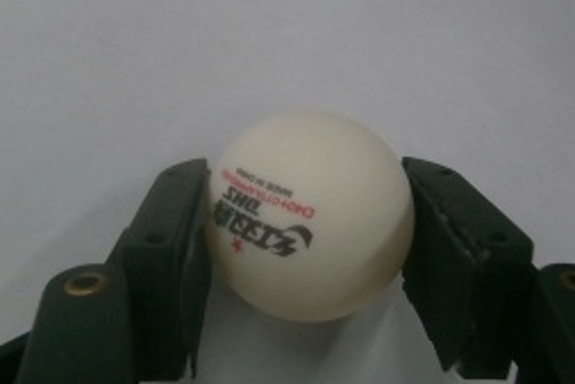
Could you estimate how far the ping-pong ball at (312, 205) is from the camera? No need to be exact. Roughly 7 cm
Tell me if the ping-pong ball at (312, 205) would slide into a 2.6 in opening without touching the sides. Yes
